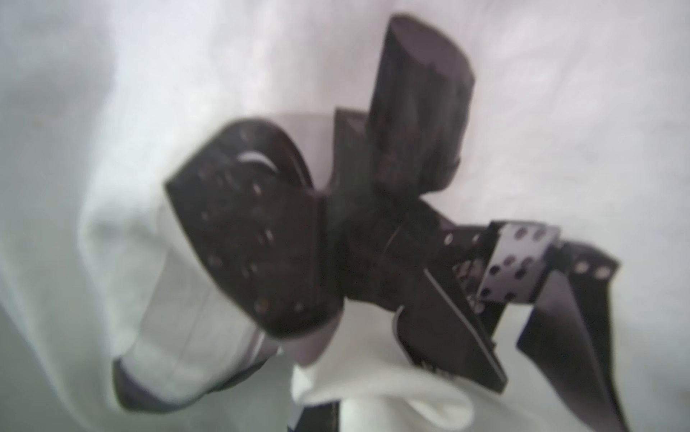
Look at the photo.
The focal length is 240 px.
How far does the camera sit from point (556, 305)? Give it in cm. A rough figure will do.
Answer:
The estimated depth of point (556, 305) from the camera is 10 cm.
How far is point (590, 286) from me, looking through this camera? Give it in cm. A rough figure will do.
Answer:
Point (590, 286) lies at roughly 10 cm from the camera.
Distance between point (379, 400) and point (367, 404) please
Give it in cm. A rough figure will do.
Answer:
Measured in 3D, the distance from point (379, 400) to point (367, 404) is 3 cm.
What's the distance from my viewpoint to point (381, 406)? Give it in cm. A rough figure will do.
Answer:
The distance between the lens and point (381, 406) is 9 cm.
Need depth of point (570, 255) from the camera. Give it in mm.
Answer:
The depth of point (570, 255) is 99 mm.
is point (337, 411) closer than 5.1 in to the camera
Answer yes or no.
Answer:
yes
